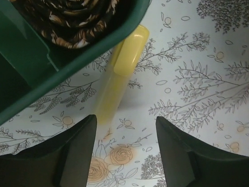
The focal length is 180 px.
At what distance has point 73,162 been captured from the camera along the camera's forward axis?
89 millimetres

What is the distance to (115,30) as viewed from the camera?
82mm

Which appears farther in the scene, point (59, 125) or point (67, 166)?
point (59, 125)

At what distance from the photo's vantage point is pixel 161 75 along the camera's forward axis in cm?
17.6

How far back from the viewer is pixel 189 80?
0.180m

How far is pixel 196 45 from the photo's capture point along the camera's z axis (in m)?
0.168

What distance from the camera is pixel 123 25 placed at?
8.0cm

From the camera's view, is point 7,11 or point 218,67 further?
point 218,67

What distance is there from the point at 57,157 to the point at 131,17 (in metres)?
0.067

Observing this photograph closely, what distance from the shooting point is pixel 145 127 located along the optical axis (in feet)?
0.639

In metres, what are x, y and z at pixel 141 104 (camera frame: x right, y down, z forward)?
(0.018, 0.012, 0.185)

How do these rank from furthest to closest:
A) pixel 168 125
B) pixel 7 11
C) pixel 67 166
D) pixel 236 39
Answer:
pixel 236 39, pixel 7 11, pixel 168 125, pixel 67 166

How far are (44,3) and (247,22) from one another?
0.175 m

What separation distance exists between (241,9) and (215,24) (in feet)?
0.088

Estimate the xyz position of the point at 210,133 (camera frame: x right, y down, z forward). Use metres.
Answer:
(0.101, 0.047, 0.204)

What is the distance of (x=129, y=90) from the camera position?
17.9 cm

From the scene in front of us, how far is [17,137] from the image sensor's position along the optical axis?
188 mm

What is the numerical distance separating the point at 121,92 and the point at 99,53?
86 millimetres

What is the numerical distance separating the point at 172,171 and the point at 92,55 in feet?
0.245

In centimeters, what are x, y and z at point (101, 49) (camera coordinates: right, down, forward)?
(-1.0, -2.0, 8.1)

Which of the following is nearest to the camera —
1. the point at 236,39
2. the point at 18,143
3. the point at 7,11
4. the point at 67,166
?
the point at 67,166

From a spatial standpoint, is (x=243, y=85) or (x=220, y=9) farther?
(x=243, y=85)
